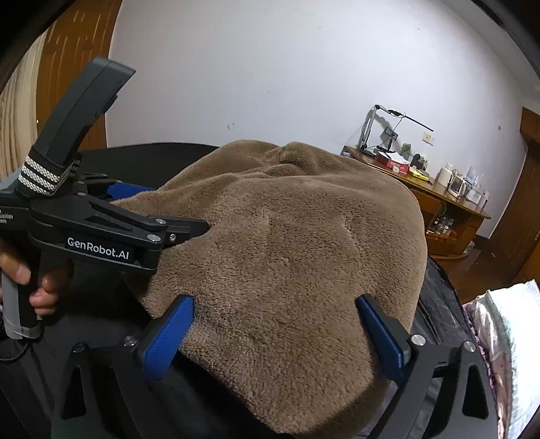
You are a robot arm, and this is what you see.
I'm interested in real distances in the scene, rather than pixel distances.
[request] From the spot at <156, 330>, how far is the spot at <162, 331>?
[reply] I'd say 3 mm.
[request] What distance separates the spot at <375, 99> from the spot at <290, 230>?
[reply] That's roughly 1643 mm.
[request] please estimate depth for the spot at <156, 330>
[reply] Roughly 74 mm.
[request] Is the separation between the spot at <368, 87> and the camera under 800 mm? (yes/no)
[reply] No
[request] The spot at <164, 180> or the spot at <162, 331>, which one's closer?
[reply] The spot at <162, 331> is closest.
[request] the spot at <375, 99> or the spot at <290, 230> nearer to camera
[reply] The spot at <290, 230>, by the look of it.
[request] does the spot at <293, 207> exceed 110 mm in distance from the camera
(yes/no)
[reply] Yes
